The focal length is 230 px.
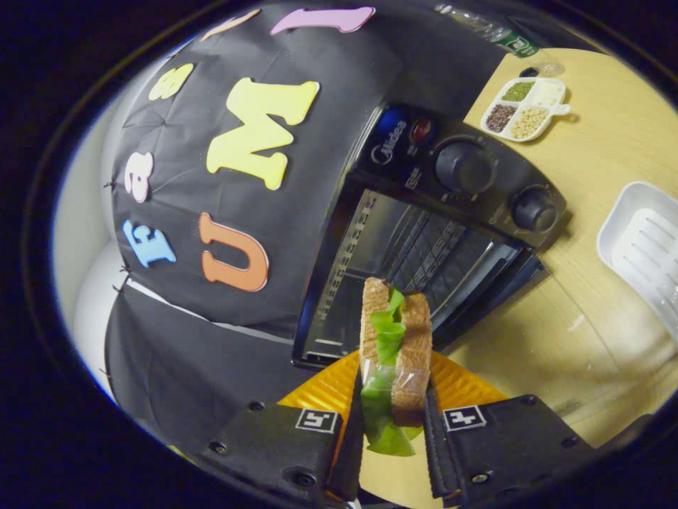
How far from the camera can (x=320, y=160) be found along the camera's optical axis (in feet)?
1.750

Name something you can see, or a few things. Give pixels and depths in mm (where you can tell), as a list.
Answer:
- table (606, 162)
- wire rack (436, 261)
- sandwich (394, 353): 100 mm
- oven (422, 233)
- white slotted tray (662, 261)
- bottle (493, 28)

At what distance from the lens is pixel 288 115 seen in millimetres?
469

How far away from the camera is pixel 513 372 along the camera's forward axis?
14.9cm

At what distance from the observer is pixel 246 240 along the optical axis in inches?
28.46

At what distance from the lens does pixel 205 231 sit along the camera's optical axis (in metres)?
0.723

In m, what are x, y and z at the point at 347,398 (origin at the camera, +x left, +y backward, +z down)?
(0.000, -0.082, 0.072)

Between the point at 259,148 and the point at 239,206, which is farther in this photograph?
the point at 239,206

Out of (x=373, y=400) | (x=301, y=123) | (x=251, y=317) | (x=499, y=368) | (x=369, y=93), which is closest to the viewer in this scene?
(x=373, y=400)

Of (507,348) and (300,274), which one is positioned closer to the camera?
(507,348)

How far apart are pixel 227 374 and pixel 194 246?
0.564m

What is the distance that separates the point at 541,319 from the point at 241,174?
0.723 meters

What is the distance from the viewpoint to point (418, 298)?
119mm

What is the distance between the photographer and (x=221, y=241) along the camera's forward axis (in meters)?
0.739

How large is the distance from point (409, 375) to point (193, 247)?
0.935 meters

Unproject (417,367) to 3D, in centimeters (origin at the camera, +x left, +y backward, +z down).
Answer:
(-3.5, -9.0, 6.1)

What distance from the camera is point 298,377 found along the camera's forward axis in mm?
672

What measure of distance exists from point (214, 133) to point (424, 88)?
0.584 m
